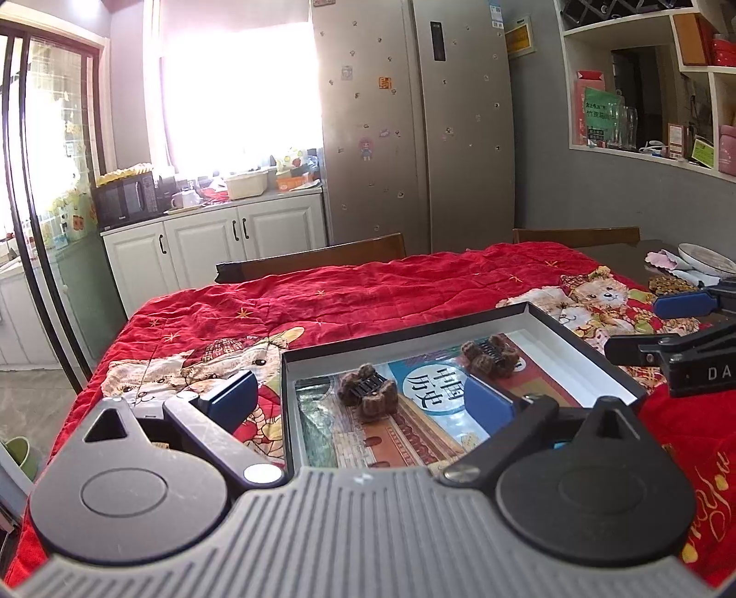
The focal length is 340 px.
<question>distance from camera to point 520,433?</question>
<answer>Approximately 74 millimetres.</answer>
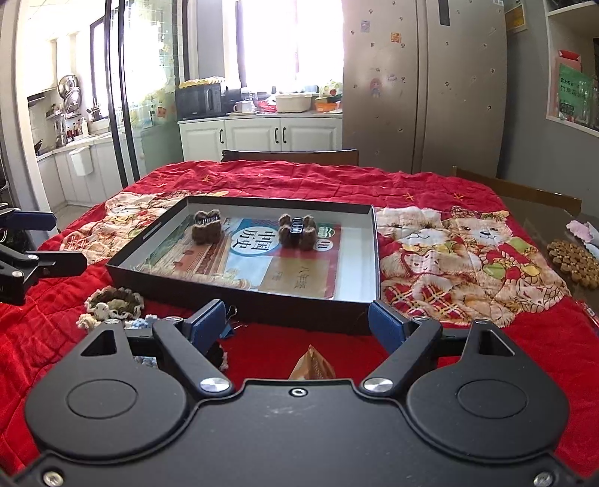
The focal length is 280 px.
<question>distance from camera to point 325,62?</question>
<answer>Approximately 1946 millimetres.</answer>
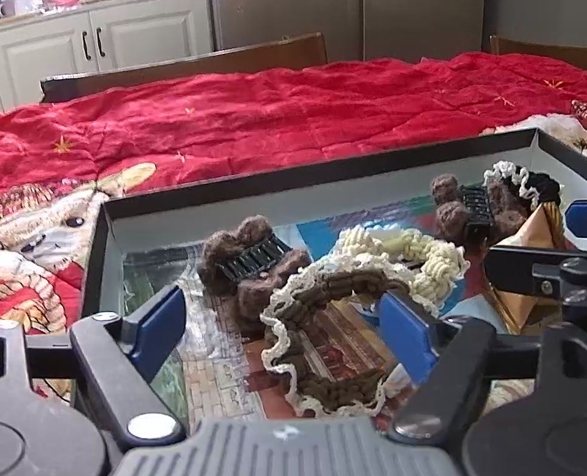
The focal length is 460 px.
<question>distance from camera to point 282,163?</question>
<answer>Approximately 360 millimetres.</answer>
